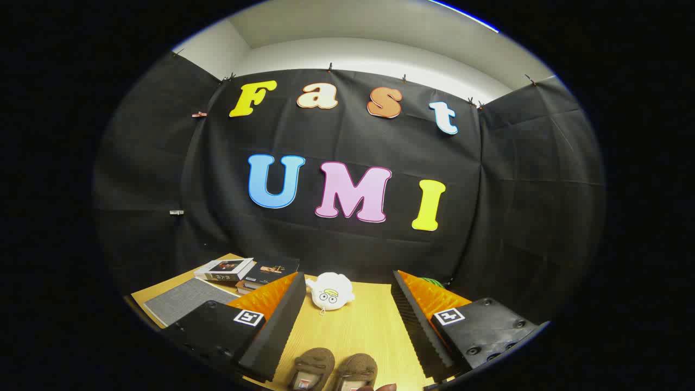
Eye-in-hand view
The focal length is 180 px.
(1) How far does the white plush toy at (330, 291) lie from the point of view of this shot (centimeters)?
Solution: 52.7
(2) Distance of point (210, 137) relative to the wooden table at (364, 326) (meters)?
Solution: 1.361
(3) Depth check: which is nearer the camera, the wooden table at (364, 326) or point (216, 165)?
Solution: wooden table at (364, 326)
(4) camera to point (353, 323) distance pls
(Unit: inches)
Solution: 17.6
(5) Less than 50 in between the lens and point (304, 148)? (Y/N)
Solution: Y
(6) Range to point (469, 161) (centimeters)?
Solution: 91.8
